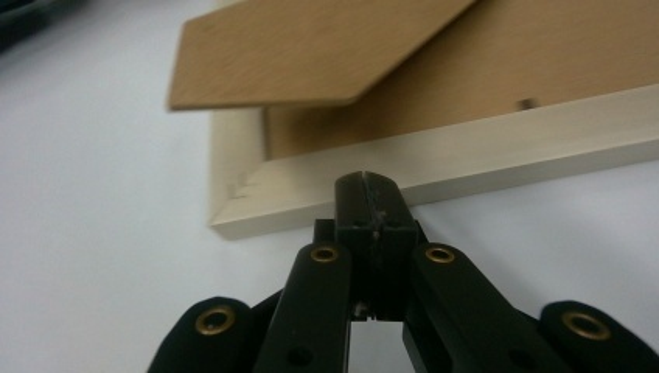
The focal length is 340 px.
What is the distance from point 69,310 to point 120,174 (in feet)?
0.21

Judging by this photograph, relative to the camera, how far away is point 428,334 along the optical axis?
0.07 metres

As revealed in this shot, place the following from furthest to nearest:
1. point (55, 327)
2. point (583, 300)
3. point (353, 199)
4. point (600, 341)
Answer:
point (55, 327)
point (583, 300)
point (353, 199)
point (600, 341)

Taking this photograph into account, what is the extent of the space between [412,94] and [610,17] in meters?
0.10

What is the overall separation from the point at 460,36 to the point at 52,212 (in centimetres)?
22.0

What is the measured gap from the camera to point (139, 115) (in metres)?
0.18

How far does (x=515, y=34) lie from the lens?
0.550 ft

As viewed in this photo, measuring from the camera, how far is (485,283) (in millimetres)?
63

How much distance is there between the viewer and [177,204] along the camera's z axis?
0.15 m

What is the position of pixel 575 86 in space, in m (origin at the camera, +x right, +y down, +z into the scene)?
(0.111, -0.045, 0.151)

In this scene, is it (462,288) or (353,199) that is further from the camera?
(353,199)

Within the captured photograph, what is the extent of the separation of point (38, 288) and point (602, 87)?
26.1 centimetres

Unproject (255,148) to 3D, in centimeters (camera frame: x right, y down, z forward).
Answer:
(-3.4, -1.8, 15.8)

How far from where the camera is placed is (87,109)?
0.19 meters

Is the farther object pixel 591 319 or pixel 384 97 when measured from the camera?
pixel 384 97

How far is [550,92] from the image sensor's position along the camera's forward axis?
0.15 meters

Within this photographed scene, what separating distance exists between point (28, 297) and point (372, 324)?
0.14 metres

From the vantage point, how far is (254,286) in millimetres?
129

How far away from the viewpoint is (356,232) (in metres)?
0.08

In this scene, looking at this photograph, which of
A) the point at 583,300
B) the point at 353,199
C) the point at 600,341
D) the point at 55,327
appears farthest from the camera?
the point at 55,327

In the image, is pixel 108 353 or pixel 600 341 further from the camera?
pixel 108 353

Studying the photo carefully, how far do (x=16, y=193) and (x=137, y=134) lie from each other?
2.57 inches

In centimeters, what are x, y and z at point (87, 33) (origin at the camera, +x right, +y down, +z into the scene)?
(-16.0, -10.1, 22.3)
